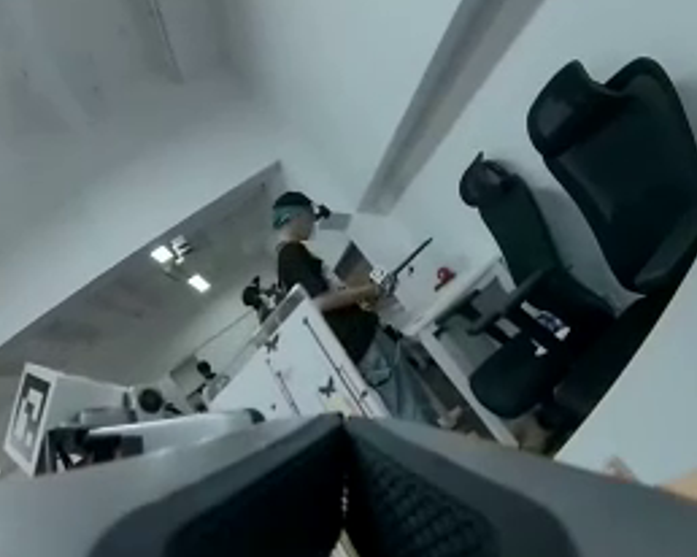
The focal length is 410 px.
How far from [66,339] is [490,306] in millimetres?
3838

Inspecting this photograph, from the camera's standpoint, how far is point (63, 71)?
2.016 metres

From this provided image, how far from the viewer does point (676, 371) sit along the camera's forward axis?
335mm

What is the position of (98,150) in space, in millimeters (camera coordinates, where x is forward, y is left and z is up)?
(2402, 1669, 812)

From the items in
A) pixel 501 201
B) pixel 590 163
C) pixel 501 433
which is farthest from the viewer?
pixel 501 433

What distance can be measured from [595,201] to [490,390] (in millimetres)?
716

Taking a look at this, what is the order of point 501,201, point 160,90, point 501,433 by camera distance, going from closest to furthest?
1. point 501,201
2. point 501,433
3. point 160,90

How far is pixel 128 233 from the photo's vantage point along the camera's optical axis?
2.354m

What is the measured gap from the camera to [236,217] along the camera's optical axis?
4.032m

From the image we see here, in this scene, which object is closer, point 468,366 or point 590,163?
point 590,163

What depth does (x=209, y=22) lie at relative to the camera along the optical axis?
226.4cm

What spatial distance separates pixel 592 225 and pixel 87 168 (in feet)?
9.174

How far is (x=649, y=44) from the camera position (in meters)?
0.696

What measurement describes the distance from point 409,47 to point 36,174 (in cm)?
252.5

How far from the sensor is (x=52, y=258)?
2.241 metres

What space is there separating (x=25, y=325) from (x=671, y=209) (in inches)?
119.78

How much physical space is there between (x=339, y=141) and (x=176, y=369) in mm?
2795

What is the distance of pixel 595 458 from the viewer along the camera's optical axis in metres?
0.336

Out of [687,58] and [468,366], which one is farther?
[468,366]

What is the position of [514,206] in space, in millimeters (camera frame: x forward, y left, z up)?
(1280, -552, 230)

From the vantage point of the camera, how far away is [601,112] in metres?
0.795

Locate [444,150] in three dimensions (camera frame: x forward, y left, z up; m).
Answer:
(1.598, -0.395, 0.525)

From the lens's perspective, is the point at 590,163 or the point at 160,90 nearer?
the point at 590,163
